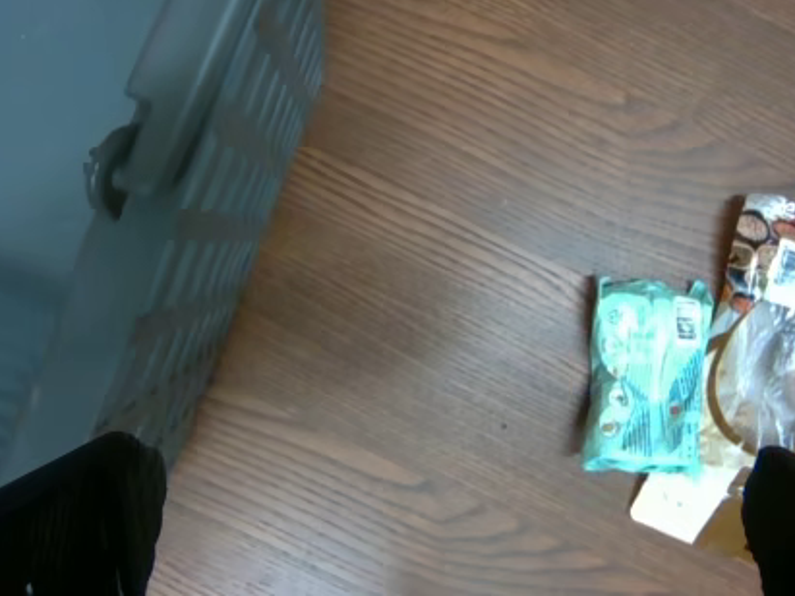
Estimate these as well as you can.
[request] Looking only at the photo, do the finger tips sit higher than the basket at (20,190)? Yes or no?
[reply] No.
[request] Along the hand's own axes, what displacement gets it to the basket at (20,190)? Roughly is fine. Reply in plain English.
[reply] The TCP reaches the basket at (20,190) after a tool-frame translation of 26 cm to the left, 6 cm down and 28 cm forward.
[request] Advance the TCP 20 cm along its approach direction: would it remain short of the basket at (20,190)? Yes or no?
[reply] Yes
